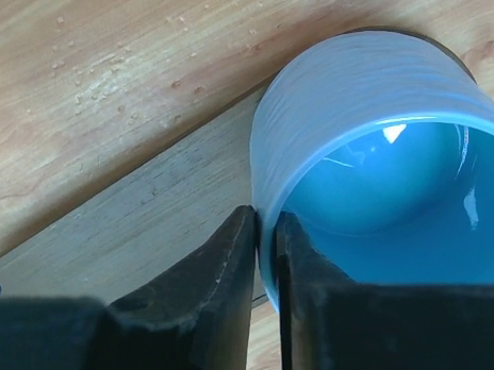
Looking at the image, is the light blue mug near <401, 174> situated on the gripper's left or right?

That's right.

Robot self-check: advance 2.9 cm in gripper direction; still short of the light blue mug near <401, 174>?

Yep

